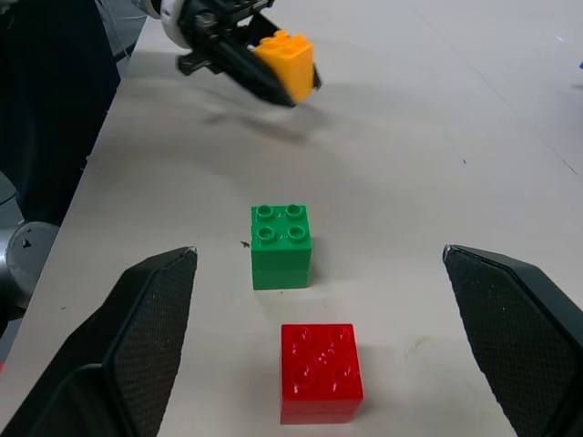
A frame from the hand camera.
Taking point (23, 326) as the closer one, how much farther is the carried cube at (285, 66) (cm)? 8.5
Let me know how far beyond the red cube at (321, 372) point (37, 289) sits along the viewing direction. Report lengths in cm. 5.6
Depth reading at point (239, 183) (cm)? 25.1
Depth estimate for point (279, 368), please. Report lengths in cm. 17.0
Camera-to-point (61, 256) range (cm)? 20.8
